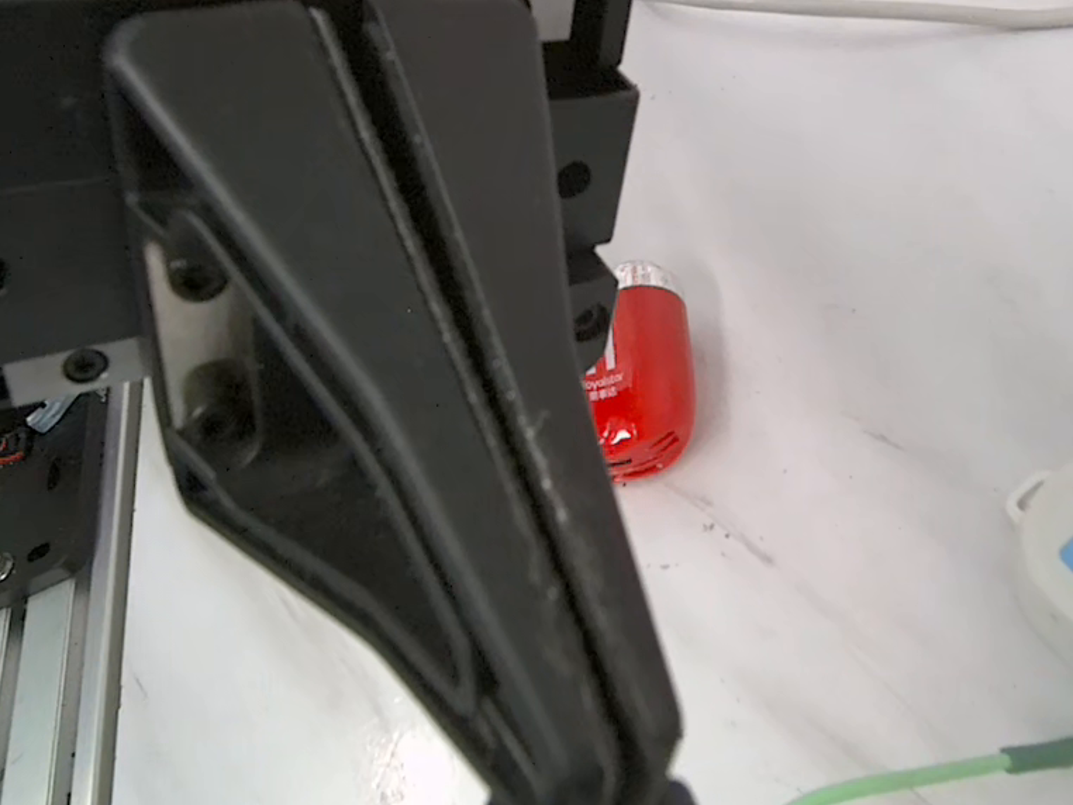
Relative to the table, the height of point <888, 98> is 0.0 inches.
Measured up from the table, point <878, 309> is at 0.0 inches.
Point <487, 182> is 8.6 inches above the table.
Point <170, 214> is 9.0 inches above the table.
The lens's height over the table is 11.0 inches.
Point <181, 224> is 9.0 inches above the table.
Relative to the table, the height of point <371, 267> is 8.8 inches.
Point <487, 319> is 8.5 inches above the table.
